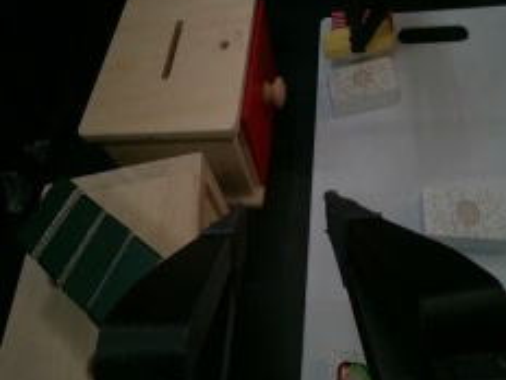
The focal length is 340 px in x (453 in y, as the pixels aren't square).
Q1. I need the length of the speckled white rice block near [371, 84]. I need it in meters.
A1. 0.066 m.

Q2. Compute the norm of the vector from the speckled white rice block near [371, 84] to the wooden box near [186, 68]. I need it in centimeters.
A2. 18.6 cm.

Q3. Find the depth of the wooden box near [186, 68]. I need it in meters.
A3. 0.300 m.

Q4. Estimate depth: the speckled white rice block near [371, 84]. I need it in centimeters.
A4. 35.6 cm.

